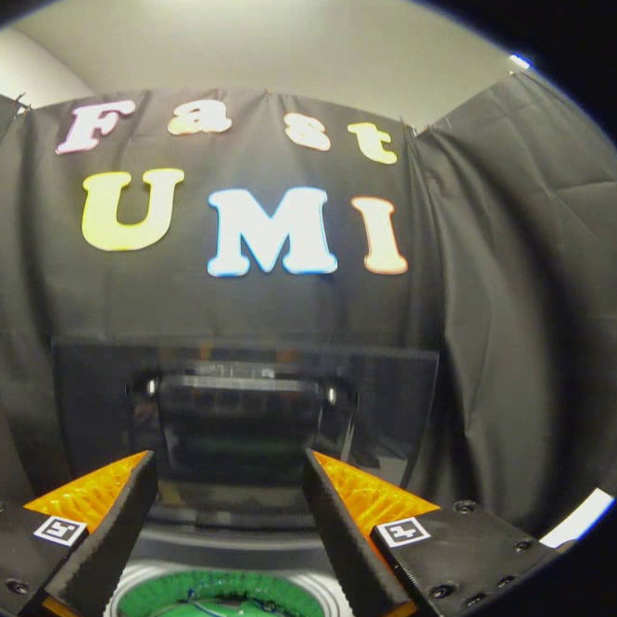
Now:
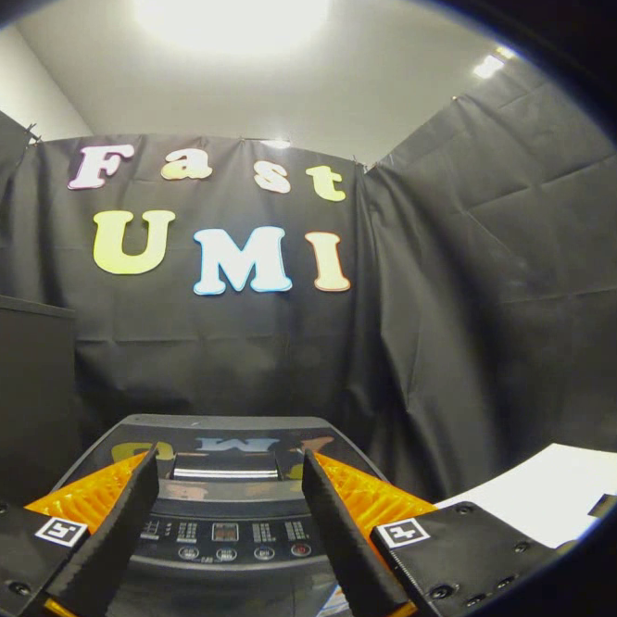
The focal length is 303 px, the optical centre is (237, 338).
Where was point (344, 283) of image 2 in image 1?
[400, 263]
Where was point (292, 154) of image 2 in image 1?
[329, 109]
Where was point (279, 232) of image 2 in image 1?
[319, 195]
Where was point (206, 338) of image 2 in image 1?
[223, 334]
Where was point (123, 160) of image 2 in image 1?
[122, 117]
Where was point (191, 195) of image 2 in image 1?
[205, 150]
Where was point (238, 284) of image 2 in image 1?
[266, 262]
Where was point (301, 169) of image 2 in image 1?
[342, 126]
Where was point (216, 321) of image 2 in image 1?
[237, 310]
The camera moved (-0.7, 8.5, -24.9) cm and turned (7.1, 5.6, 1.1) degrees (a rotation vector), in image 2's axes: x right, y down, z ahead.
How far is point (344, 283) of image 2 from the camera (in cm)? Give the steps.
Same point in image 1: (400, 263)
Lens distortion: too large to triangulate
Depth ≈ 117.0 cm
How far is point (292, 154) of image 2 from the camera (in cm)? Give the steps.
Same point in image 1: (329, 109)
Lens distortion: too large to triangulate
Depth ≈ 127.7 cm
